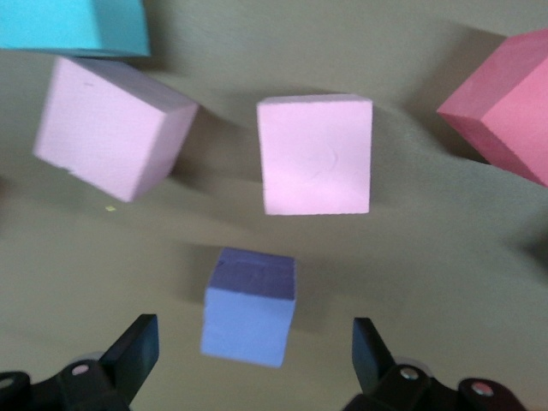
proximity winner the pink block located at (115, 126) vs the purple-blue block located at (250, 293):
the pink block
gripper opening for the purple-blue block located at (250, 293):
6.0 cm
